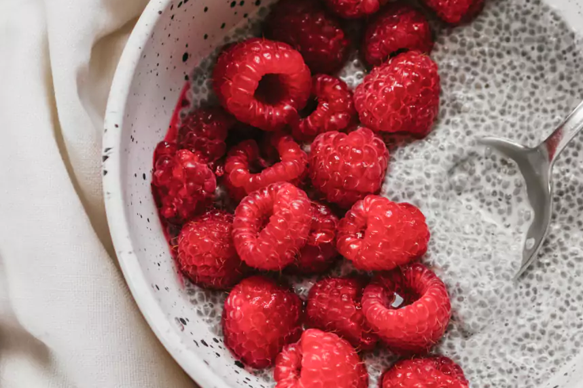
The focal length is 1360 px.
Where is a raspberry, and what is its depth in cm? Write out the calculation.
Location: (261, 83)
Edge pixels: (217, 61), (306, 103)
Apparent size = √((306 - 217)² + (103 - 61)²) = 98 px
Physical size ≈ 2.4 cm
Distance = focal length × physical size / apparent size = 1360 × 2.4 / 98 = 33.3 cm
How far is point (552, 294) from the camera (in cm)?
33.4
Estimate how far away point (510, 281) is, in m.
0.337
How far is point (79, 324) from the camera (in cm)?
34.0
